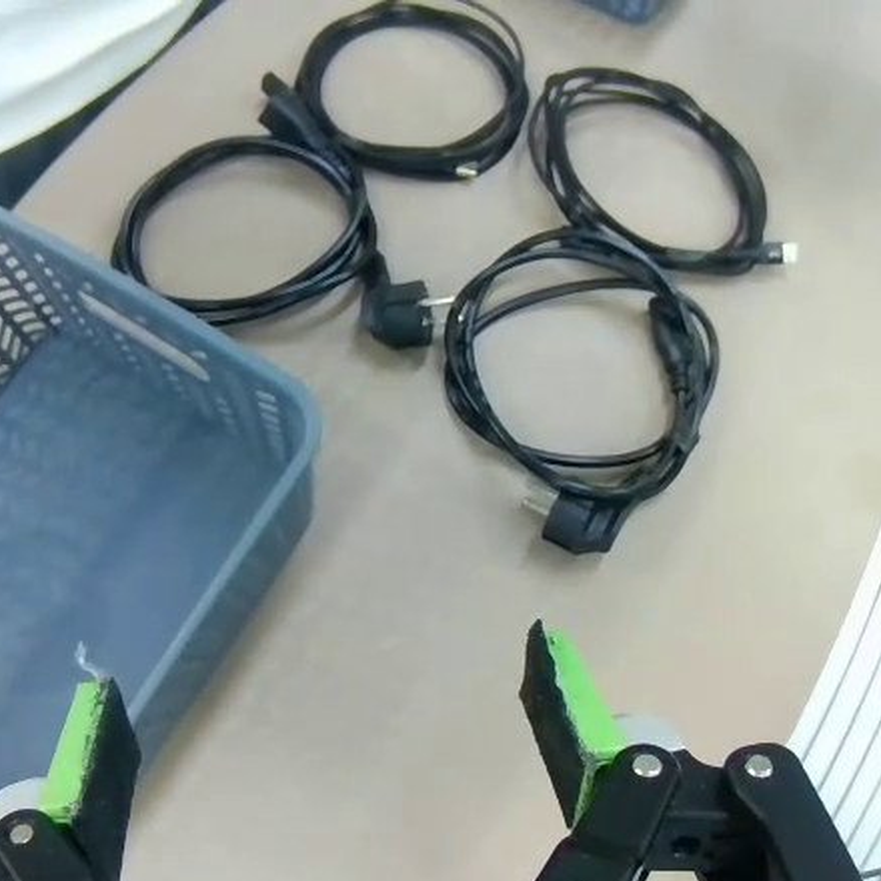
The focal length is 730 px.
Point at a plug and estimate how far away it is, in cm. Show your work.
Position in the image: (585, 525)
Edges: (568, 551), (578, 497)
Size in the image = √((578 - 568)² + (551 - 497)²) = 55 px
Physical size ≈ 2.7 cm
Distance from the camera = focal length × physical size / size in the image = 730 × 2.7 / 55 = 35.8 cm
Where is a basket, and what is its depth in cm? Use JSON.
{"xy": [43, 469], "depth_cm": 39.6}
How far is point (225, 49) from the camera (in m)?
0.473
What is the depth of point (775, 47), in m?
0.466
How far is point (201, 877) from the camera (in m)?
0.340
